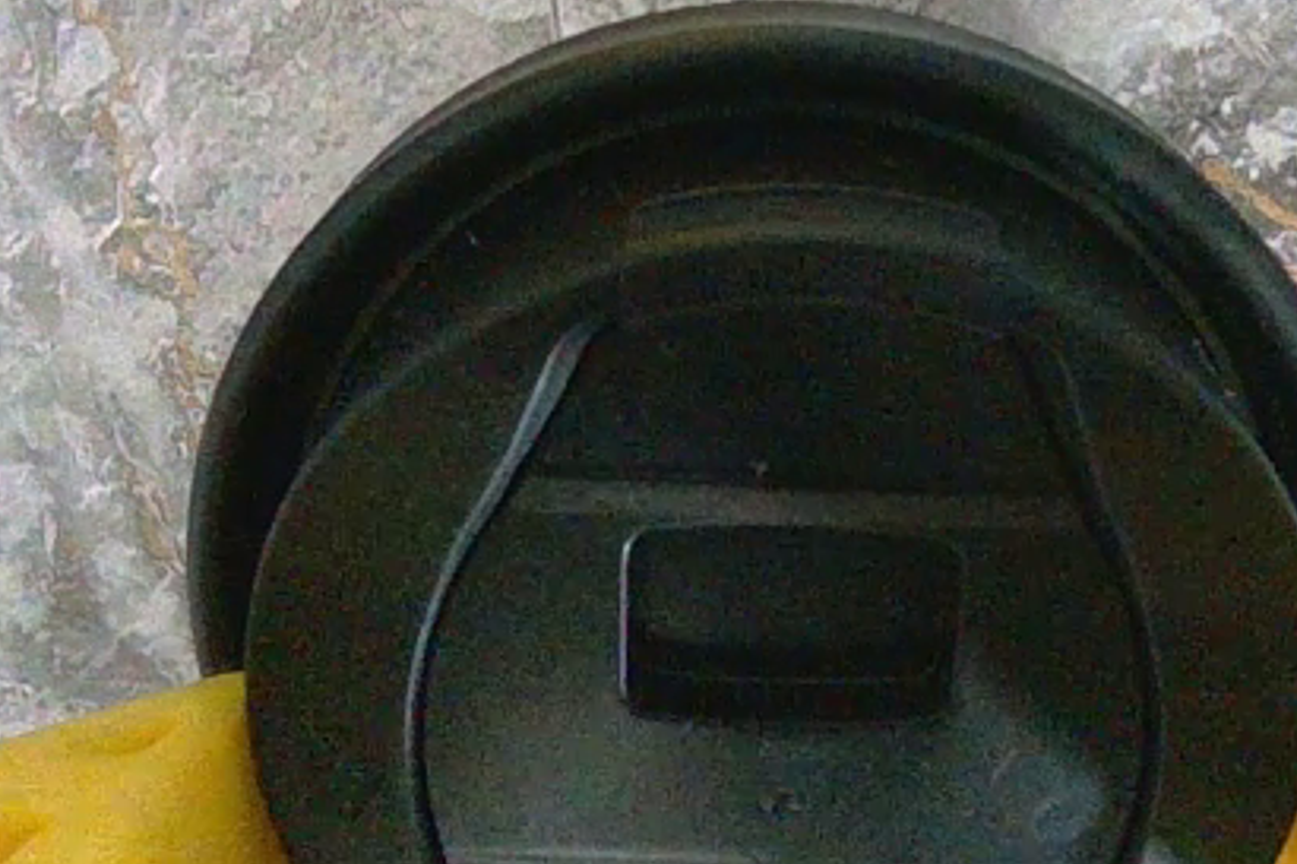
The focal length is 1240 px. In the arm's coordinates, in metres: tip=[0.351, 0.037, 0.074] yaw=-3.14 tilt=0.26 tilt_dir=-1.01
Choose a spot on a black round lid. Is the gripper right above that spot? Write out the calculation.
Black round lid: at (786, 545)
Where the gripper would land: (787, 725)
Offset right in the image: about 0.002 m
Offset up in the image: about 0.021 m
Image right, in the arm's axes = (cos(yaw), sin(yaw)) = (cos(-3.14), sin(-3.14)) = (-1.000, -0.002)
Image up, in the arm's axes = (-sin(yaw), cos(yaw)) = (0.002, -1.000)
Move = offset right * image right + offset up * image up = 0.002 * (-1.000, -0.002) + 0.021 * (0.002, -1.000) = (-0.002, -0.021) m
Goal = tip + move = (0.351, 0.037) + (-0.002, -0.021) = (0.349, 0.016) m
Length of the move = sqrt((-0.002)^2 + (-0.021)^2) = 0.021 m
Lined up (within 0.02 m)? 0.021 >= 0.02, so no
